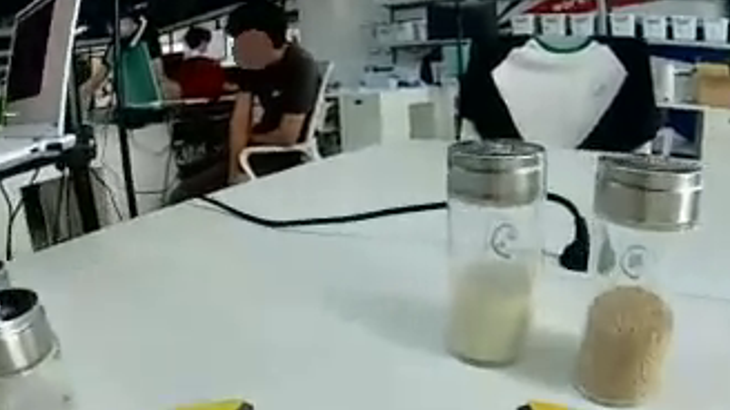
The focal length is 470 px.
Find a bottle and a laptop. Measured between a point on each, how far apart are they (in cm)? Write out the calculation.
Bottle: at (501, 174), depth ≈ 23.2 cm
Laptop: at (41, 52), depth ≈ 57.8 cm
Difference across the image ≈ 64.3 cm
Depth difference = 57.8 - 23.2 = 34.6 cm
Straight-line distance = √(difference across the image² + depth difference²) = √(64.3² + 34.6²) = 73.0 cm
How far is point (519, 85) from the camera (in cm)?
107.7
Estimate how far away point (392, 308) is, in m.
0.338
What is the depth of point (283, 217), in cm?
57.0
